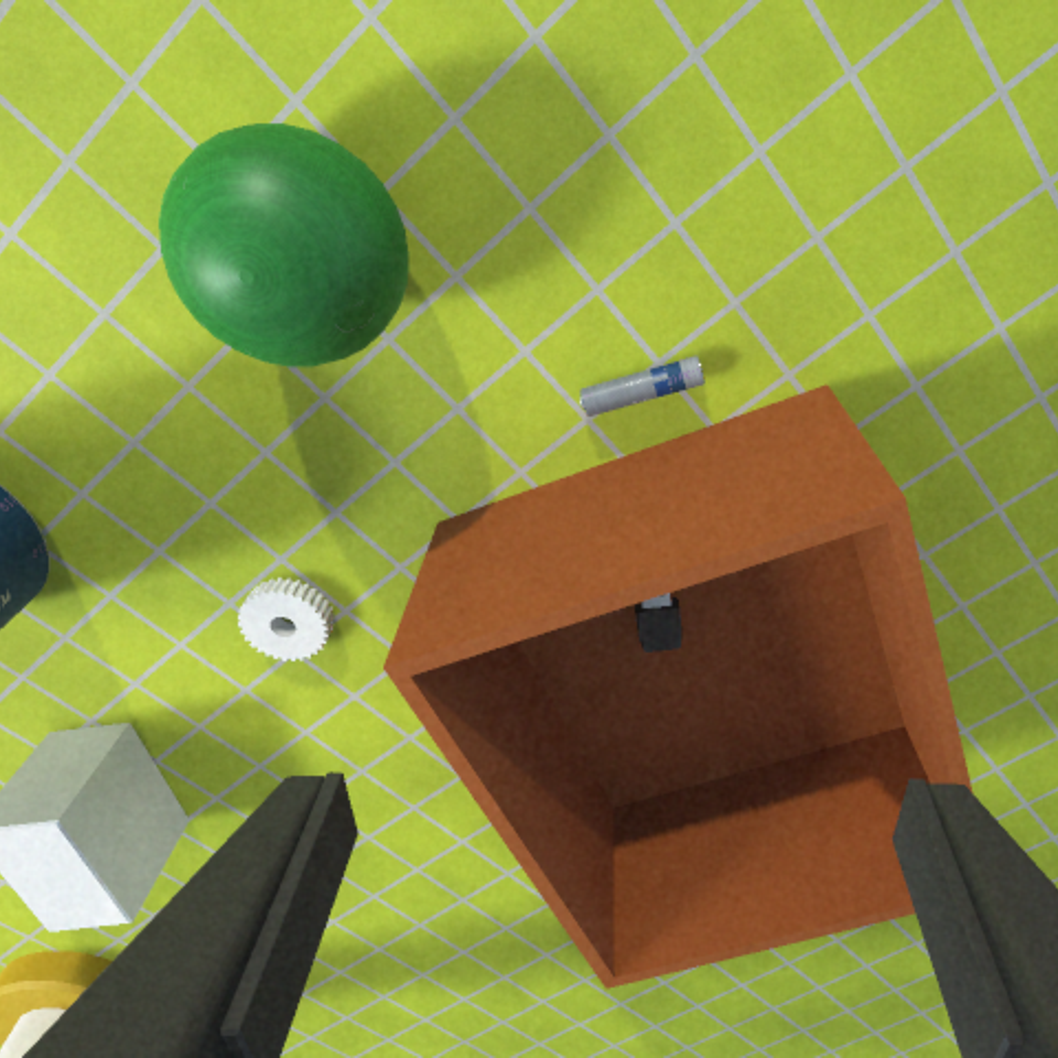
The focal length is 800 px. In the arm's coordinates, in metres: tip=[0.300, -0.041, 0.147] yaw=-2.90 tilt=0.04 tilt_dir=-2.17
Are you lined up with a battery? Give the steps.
Battery: at (642, 386)
Going straight down, the gripper lands at: (615, 373)
Error right in the picture ≈ 0.010 m
Error up in the picture ≈ -0.001 m
Picture right, in the arm's axes = (cos(yaw), sin(yaw)) = (cos(-2.90), sin(-2.90)) = (-0.971, -0.239)
Picture up, in the arm's axes = (-sin(yaw), cos(yaw)) = (0.239, -0.971)
Move = error right * picture right + error up * picture up = 0.010 * (-0.971, -0.239) + (-0.001) * (0.239, -0.971) = (-0.010, -0.001) m
Target = tip + move = (0.300, -0.041) + (-0.010, -0.001) = (0.290, -0.042) m
Distance to move = sqrt((-0.010)^2 + (-0.001)^2) = 0.010 m
Lined up (within 0.02 m)? 0.010 < 0.02, so yes
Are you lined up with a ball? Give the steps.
Ball: at (283, 245)
Going straight down, the gripper lands at: (615, 373)
Error right in the picture ≈ -0.085 m
Error up in the picture ≈ 0.055 m
Picture right, in the arm's axes = (cos(yaw), sin(yaw)) = (cos(-2.90), sin(-2.90)) = (-0.971, -0.239)
Picture up, in the arm's axes = (-sin(yaw), cos(yaw)) = (0.239, -0.971)
Move = error right * picture right + error up * picture up = -0.085 * (-0.971, -0.239) + 0.055 * (0.239, -0.971) = (0.096, -0.033) m
Target = tip + move = (0.300, -0.041) + (0.096, -0.033) = (0.396, -0.074) m
Distance to move = sqrt(0.096^2 + (-0.033)^2) = 0.102 m
Lined up (within 0.02 m)? 0.102 >= 0.02, so no
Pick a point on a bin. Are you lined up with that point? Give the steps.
Bin: at (713, 732)
Going straight down, the gripper lands at: (615, 373)
Error right in the picture ≈ 0.048 m
Error up in the picture ≈ -0.174 m
Picture right, in the arm's axes = (cos(yaw), sin(yaw)) = (cos(-2.90), sin(-2.90)) = (-0.971, -0.239)
Picture up, in the arm's axes = (-sin(yaw), cos(yaw)) = (0.239, -0.971)
Move = error right * picture right + error up * picture up = 0.048 * (-0.971, -0.239) + (-0.174) * (0.239, -0.971) = (-0.088, 0.157) m
Target = tip + move = (0.300, -0.041) + (-0.088, 0.157) = (0.212, 0.116) m
Distance to move = sqrt((-0.088)^2 + 0.157^2) = 0.180 m
Lined up (within 0.02 m)? 0.180 >= 0.02, so no
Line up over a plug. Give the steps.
Plug: at (660, 624)
Going straight down, the gripper lands at: (615, 373)
Error right in the picture ≈ 0.020 m
Error up in the picture ≈ -0.105 m
Picture right, in the arm's axes = (cos(yaw), sin(yaw)) = (cos(-2.90), sin(-2.90)) = (-0.971, -0.239)
Picture up, in the arm's axes = (-sin(yaw), cos(yaw)) = (0.239, -0.971)
Move = error right * picture right + error up * picture up = 0.020 * (-0.971, -0.239) + (-0.105) * (0.239, -0.971) = (-0.045, 0.097) m
Target = tip + move = (0.300, -0.041) + (-0.045, 0.097) = (0.255, 0.056) m
Distance to move = sqrt((-0.045)^2 + 0.097^2) = 0.107 m
Lined up already (within 0.02 m)? 0.107 >= 0.02, so no
